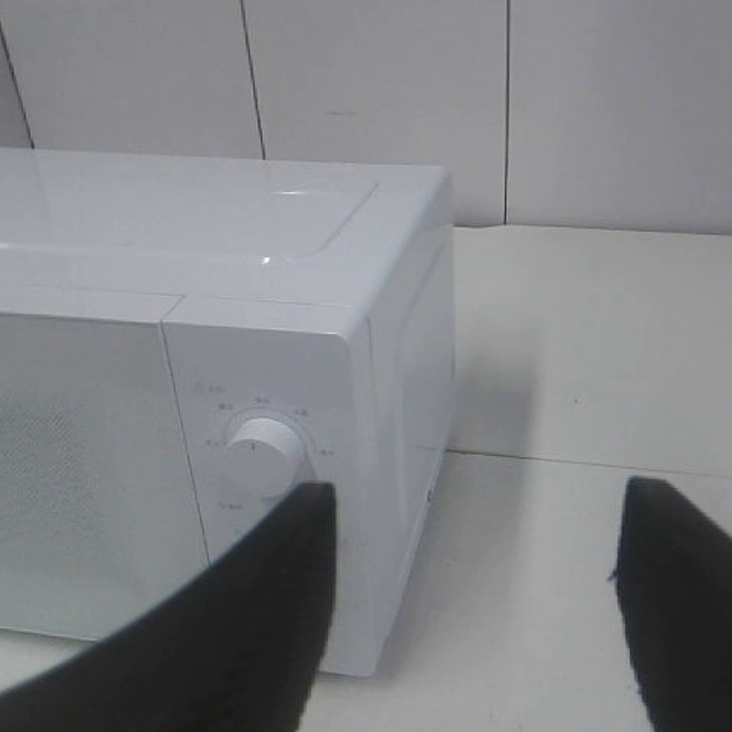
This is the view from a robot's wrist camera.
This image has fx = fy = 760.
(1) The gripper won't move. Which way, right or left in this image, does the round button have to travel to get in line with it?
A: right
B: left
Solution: A
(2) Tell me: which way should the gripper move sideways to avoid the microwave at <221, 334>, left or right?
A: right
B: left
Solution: A
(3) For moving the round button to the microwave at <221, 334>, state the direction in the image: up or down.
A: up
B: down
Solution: A
